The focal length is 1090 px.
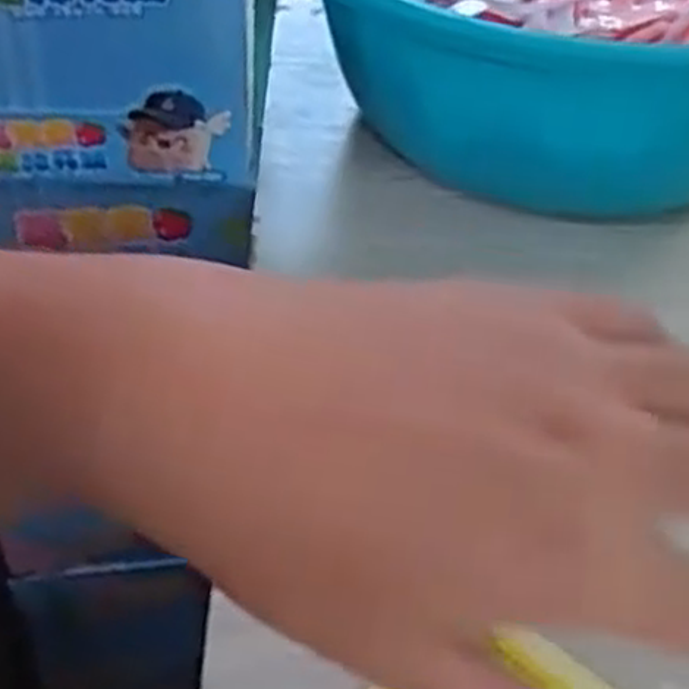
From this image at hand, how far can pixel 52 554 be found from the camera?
0.673m

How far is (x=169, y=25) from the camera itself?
0.437 m

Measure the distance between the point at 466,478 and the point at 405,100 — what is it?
284 mm

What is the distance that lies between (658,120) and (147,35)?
20.2cm

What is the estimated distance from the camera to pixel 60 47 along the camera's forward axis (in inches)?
17.35

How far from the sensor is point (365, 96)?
505 millimetres

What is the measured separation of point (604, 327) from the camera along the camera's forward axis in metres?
0.245

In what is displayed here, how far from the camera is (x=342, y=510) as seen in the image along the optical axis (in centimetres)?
21.9

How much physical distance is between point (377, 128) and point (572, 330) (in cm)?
29.2

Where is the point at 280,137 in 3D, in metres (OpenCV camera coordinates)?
(-0.030, -0.100, 0.529)

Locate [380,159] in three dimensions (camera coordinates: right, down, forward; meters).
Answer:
(0.018, -0.087, 0.511)

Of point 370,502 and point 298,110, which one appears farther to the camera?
point 298,110

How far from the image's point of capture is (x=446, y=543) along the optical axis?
0.215 m

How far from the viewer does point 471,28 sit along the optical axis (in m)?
0.391

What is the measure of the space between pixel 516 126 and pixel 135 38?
6.05 inches

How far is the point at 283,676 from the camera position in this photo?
308 mm

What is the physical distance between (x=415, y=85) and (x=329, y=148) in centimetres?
8.4

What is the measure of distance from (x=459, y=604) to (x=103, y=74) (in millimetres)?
302

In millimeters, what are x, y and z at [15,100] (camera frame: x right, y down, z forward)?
(-129, -98, 453)
